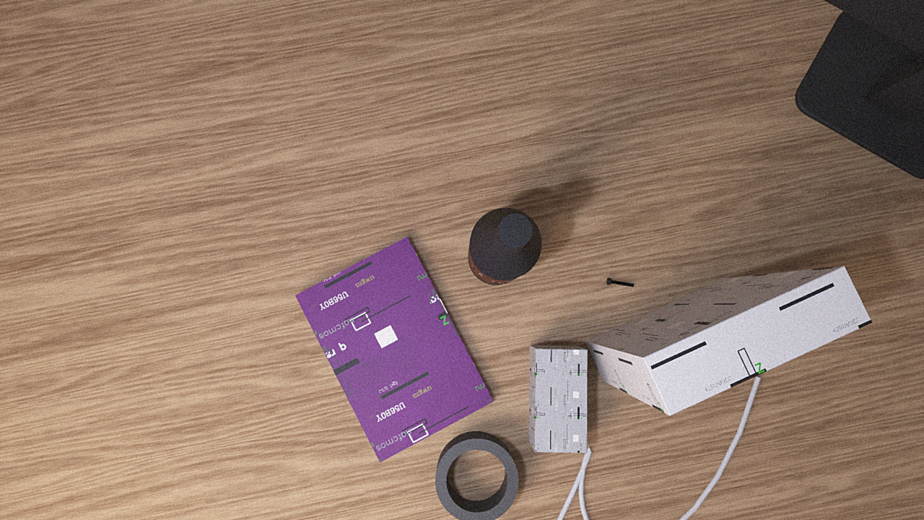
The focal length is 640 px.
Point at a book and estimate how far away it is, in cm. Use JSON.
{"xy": [394, 349], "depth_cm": 83.0}
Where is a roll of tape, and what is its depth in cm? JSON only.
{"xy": [482, 506], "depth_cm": 80.6}
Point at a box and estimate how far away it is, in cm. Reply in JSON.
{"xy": [727, 335], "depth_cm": 58.0}
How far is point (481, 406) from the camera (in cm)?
82.5
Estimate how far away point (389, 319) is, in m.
0.832
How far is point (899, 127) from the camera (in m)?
0.860
